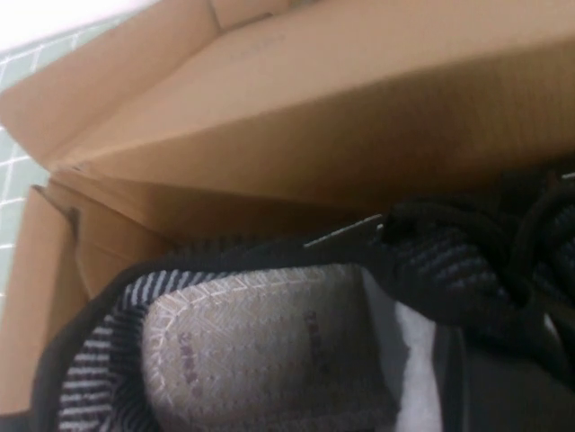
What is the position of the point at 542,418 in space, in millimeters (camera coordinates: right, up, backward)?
(33, -25, -71)

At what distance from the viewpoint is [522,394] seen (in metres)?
0.077

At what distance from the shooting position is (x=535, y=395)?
0.077 meters

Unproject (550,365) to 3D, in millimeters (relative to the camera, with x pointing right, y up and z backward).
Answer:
(41, -22, -86)

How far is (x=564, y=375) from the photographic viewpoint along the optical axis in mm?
84

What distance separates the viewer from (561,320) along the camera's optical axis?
9.9 cm

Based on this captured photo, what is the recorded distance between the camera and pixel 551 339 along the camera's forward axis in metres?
0.093

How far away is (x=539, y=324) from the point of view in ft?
0.319

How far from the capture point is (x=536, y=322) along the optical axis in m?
0.098

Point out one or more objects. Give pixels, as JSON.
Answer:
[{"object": "box wall", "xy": [315, 135]}]

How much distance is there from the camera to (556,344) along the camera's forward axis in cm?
9.2
